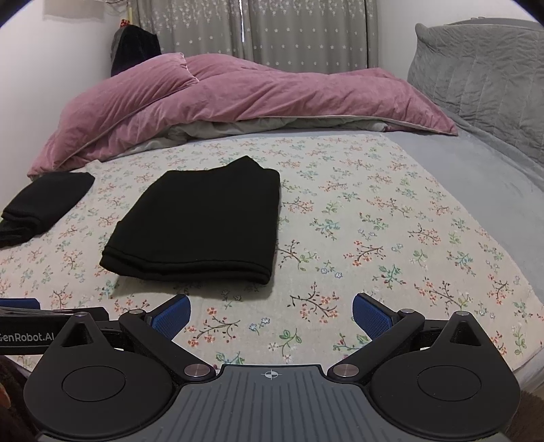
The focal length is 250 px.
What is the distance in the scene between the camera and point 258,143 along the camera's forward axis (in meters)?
0.706

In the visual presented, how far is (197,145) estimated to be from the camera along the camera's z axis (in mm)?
746

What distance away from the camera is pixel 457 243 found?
1.031ft

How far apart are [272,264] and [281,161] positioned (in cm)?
36.7

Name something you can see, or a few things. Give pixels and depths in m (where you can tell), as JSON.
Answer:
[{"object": "plain grey sheet", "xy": [476, 169], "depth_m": 0.541}, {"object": "grey quilted pillow", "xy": [482, 68]}, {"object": "crumpled dusty-pink velvet duvet", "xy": [237, 99], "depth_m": 0.752}]

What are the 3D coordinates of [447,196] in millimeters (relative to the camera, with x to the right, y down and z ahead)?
(364, -84, 433)

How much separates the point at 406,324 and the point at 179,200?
384mm

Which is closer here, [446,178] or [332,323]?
[332,323]

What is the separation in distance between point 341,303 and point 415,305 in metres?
0.086

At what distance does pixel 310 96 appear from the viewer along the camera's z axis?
750mm

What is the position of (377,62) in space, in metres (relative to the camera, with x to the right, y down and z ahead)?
(1.050, -1.745, 1.947)

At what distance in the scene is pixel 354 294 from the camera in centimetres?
26.8

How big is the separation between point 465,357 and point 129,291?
0.343 meters

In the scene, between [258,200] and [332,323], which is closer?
[332,323]

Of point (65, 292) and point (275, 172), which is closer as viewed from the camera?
point (65, 292)

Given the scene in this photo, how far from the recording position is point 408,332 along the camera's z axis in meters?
0.070

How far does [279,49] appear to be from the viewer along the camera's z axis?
192.1 centimetres

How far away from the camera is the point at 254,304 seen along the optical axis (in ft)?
0.888
